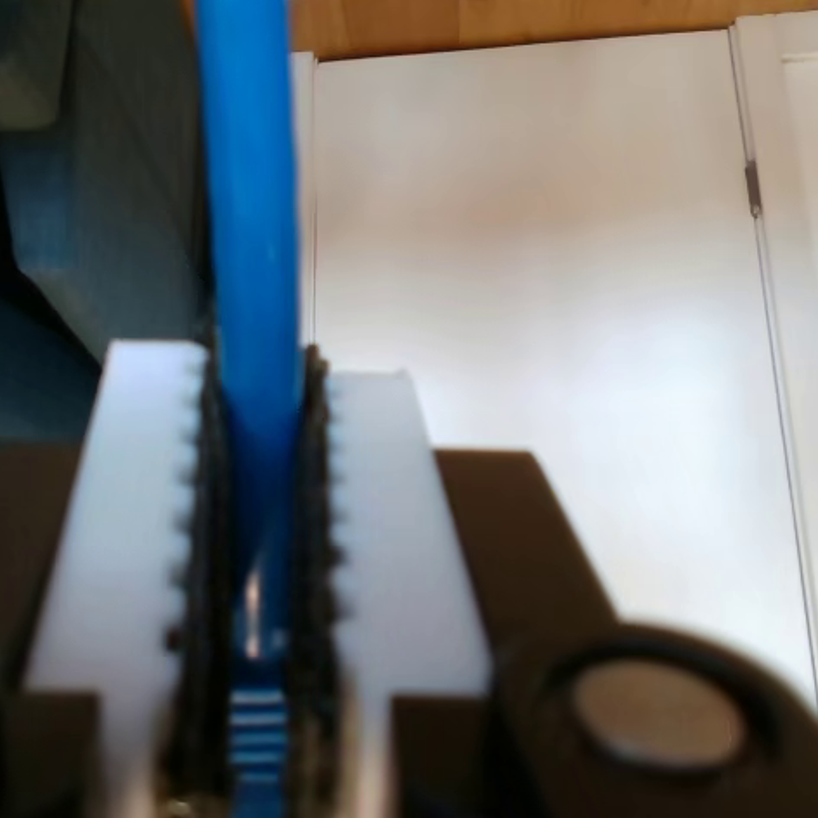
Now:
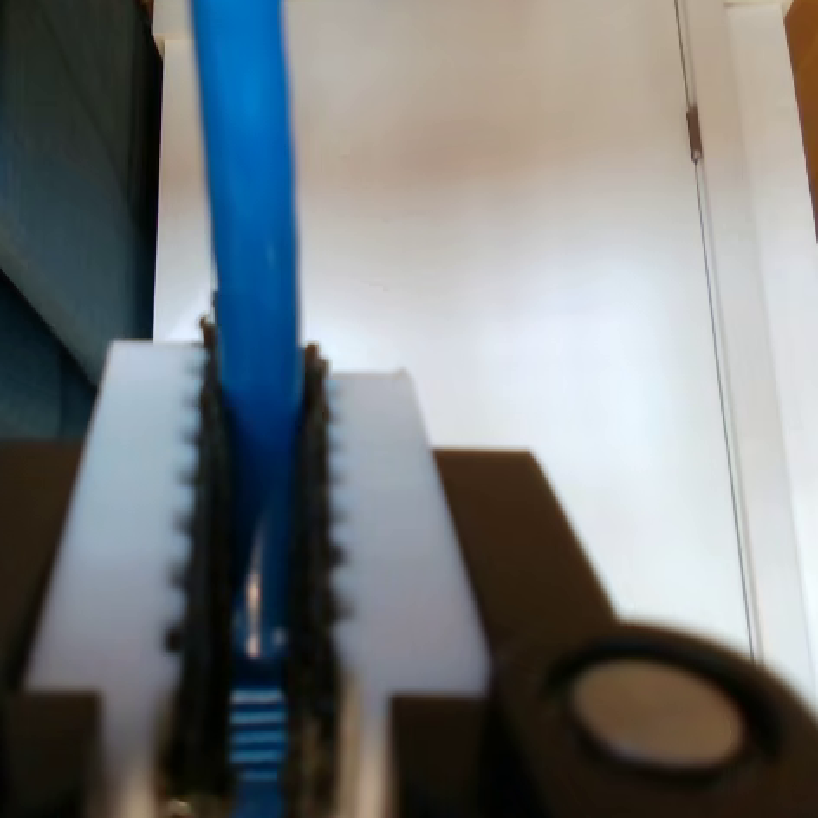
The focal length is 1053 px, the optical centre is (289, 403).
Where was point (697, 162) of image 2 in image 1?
[757, 216]
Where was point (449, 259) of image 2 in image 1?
[506, 313]
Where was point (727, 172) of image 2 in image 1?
[786, 227]
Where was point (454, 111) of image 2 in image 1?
[511, 168]
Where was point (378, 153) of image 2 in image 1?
[435, 210]
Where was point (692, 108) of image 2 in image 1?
[750, 163]
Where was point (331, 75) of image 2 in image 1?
[389, 134]
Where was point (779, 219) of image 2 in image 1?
out of view
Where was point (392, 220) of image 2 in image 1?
[449, 276]
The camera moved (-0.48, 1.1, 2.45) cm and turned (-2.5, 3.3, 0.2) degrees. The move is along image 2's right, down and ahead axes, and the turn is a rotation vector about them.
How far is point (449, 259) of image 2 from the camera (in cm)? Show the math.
Match in image 1: (506, 313)
Lens distortion: small
Corrected for the turn = (506, 313) rotated by (2.5, -3.3, -0.2) degrees = (444, 267)
Parallax in y = 267 - 259 = 8 px, too small to triangulate
Estimated depth: about 168.4 cm
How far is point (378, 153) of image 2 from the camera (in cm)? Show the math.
Match in image 1: (435, 210)
Lens distortion: small
Corrected for the turn = (435, 210) rotated by (2.5, -3.3, -0.2) degrees = (374, 163)
Parallax in y = 163 - 153 = 10 px
Pixels from centre = 163 - 403 = -240 px
Depth = (focal length * move down - pixels from centre * move ahead) / parallax = (1053 * 1.1 - (-240) * 2.45) / 10 = (1158.3 - (-588)) / 10 = 1746.3 / 10 = 174.6 cm
